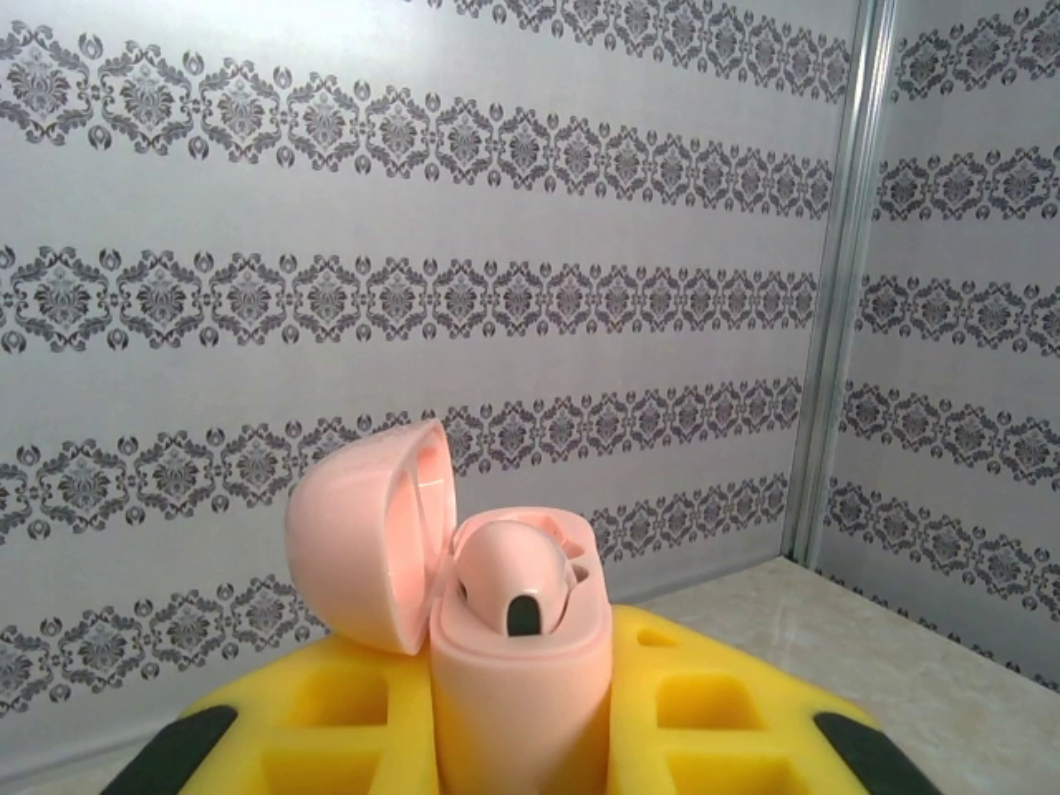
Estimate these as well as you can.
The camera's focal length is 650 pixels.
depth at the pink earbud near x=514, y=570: 6.9cm.
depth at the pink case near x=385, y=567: 6.5cm.
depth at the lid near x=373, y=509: 6.8cm.
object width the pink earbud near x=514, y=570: 1.4cm.
